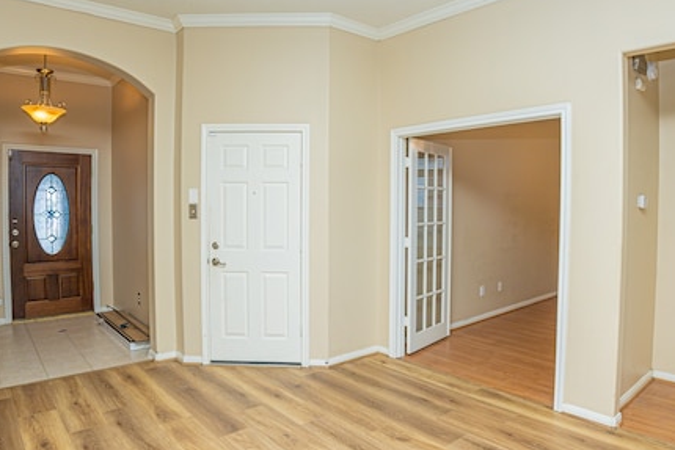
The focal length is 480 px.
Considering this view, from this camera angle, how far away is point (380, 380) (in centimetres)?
400

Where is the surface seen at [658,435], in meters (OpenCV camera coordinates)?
(2.06, 1.35, 2.98)

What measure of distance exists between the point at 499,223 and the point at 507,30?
3.06 metres

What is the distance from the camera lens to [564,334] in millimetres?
3289

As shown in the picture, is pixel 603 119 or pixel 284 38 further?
pixel 284 38

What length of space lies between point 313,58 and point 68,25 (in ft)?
6.47

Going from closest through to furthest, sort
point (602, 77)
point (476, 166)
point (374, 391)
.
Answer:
point (602, 77) < point (374, 391) < point (476, 166)

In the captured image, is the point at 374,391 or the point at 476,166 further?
the point at 476,166

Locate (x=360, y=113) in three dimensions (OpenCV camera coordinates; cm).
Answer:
(22, -104, 450)

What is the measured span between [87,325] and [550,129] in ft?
19.7

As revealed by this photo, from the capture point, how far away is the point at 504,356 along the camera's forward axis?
14.9ft

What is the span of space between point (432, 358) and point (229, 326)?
74.6 inches

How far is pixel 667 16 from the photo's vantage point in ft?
8.94

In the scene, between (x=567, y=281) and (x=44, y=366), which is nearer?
(x=567, y=281)

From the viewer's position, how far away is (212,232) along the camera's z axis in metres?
4.38

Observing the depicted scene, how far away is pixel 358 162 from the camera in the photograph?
14.8 ft

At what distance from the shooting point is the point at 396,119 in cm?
445

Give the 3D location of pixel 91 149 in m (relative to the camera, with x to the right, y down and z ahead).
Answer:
(-3.18, -0.99, 6.54)

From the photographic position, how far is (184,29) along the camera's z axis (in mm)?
4338

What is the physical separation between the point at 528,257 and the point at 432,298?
7.71 feet

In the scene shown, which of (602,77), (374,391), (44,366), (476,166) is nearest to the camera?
(602,77)

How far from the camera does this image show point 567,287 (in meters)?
3.26

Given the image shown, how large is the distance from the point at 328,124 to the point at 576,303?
8.11ft
